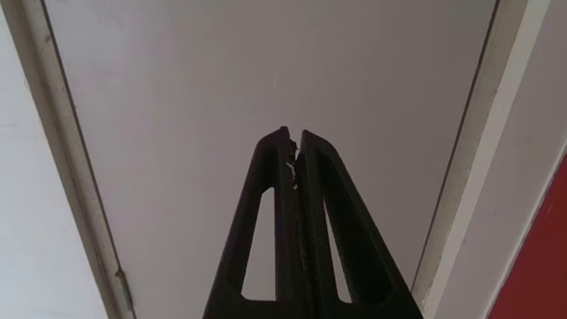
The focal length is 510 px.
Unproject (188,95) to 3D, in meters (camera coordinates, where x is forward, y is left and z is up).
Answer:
(0.634, 0.121, 0.079)

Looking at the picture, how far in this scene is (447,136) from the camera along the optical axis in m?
0.695

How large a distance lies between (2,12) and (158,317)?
0.609 m

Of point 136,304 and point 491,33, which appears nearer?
point 491,33

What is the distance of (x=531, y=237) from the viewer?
2.409 feet

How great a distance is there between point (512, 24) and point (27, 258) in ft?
2.447

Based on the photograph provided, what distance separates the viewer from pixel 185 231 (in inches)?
31.08

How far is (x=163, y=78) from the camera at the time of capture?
61.8 centimetres

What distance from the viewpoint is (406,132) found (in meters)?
0.687

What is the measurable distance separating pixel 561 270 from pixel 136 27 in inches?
23.49

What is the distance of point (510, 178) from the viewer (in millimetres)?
690

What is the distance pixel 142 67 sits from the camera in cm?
60.7

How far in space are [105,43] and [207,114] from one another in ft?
0.491

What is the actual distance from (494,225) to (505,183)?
79 mm

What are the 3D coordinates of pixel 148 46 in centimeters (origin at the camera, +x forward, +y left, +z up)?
(59.0, 15.8, 13.0)

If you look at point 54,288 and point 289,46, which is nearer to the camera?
point 289,46

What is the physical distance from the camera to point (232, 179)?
0.725 m

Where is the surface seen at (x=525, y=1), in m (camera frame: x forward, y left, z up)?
(0.577, -0.259, 0.170)

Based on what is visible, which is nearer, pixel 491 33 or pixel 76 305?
pixel 491 33

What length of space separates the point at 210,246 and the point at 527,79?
49.9cm

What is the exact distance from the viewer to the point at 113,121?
654 mm
